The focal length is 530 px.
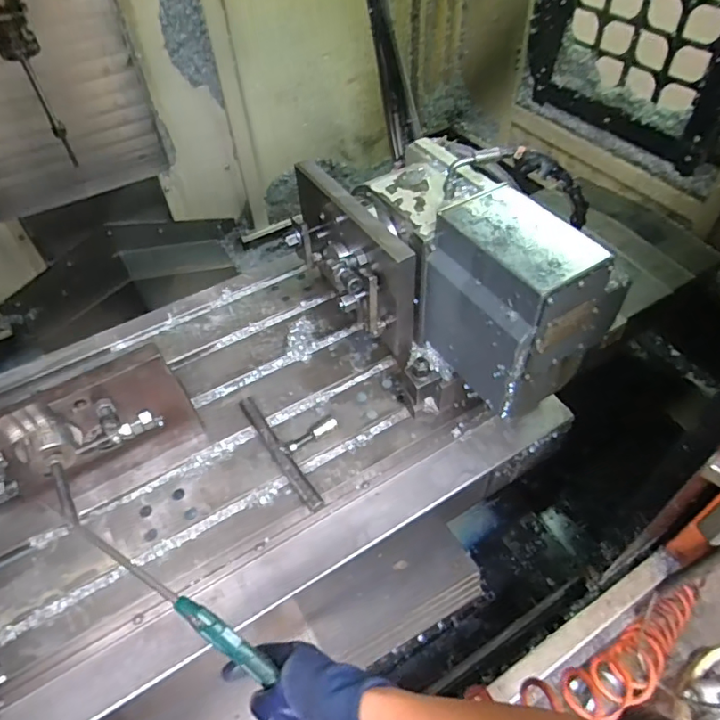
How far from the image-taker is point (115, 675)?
2.342ft

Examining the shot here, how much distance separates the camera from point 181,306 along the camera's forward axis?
1063 mm

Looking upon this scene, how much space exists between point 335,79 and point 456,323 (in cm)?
118.9

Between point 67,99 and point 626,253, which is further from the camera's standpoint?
point 626,253

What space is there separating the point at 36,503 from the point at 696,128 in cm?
150.6

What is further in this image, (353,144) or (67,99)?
(353,144)

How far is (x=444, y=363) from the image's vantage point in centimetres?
82.8

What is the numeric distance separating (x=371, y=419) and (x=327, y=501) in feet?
0.500

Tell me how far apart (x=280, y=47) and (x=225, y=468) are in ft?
3.841

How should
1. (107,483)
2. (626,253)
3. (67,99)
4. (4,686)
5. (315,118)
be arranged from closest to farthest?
(4,686)
(107,483)
(67,99)
(626,253)
(315,118)

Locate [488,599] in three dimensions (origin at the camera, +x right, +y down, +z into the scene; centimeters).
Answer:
(25.3, 47.0, 104.8)

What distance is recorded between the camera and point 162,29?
49.16 inches

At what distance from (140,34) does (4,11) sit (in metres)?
0.694

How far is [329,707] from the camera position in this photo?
1.469 feet

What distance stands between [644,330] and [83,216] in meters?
1.502

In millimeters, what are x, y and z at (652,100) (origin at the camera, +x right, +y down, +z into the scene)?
(676, -600, 1232)

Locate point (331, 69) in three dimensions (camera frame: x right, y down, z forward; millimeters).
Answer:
(-82, -851, 1559)

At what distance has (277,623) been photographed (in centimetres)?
89.7

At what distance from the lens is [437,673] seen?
3.188 ft

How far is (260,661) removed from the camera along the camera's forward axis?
1.607 feet

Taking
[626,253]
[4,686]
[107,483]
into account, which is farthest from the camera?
[626,253]

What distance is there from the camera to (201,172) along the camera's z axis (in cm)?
151.9

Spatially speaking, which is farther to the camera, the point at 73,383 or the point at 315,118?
the point at 315,118
